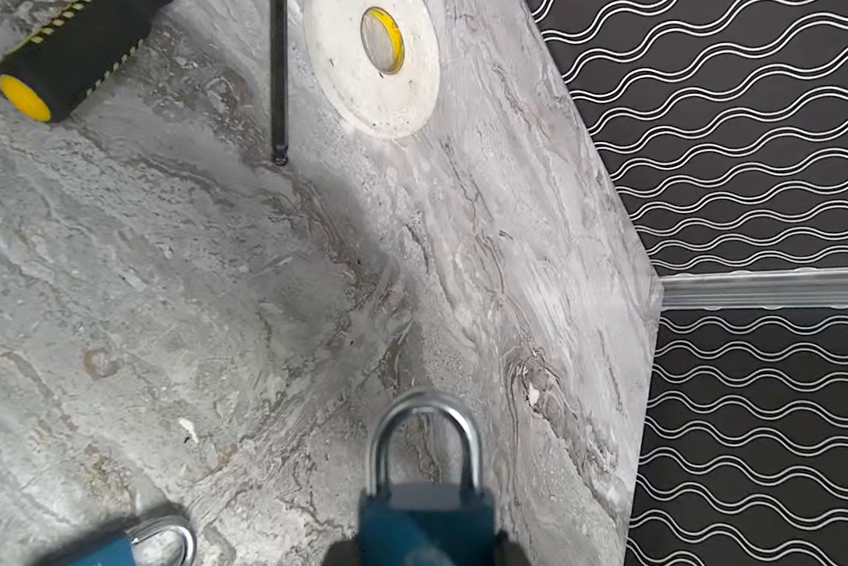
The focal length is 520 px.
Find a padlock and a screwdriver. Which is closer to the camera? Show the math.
Padlock: at (424, 523), depth ≈ 8.7 cm
Screwdriver: at (70, 55), depth ≈ 19.8 cm
Depths: 8.7 < 19.8
Closer to the camera: padlock
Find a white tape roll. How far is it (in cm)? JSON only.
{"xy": [382, 90], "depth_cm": 35.1}
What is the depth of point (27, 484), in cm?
20.4
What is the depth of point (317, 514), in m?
0.306
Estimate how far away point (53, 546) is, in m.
0.210
